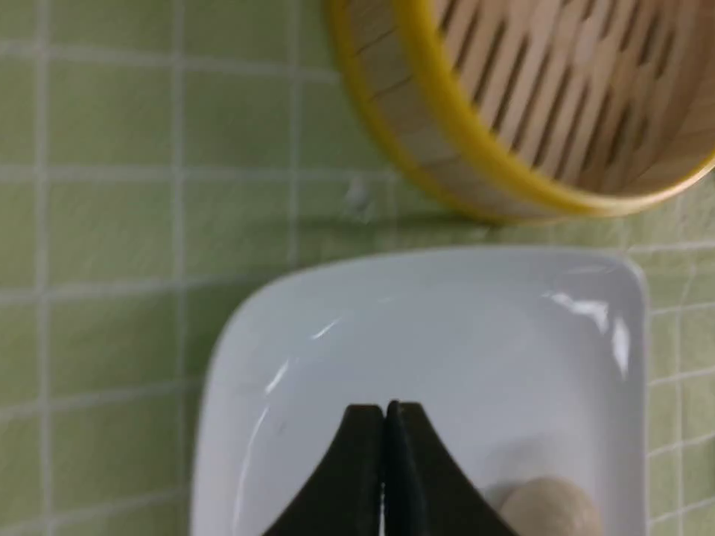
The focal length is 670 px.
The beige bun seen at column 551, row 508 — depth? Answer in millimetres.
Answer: 315
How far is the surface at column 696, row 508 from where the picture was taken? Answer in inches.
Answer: 16.2
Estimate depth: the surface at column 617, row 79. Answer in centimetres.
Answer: 33.7
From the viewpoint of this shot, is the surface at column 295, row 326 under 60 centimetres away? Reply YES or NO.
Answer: YES
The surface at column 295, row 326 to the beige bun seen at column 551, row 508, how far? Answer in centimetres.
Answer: 15.0
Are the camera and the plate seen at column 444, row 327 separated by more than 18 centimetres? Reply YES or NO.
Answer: YES
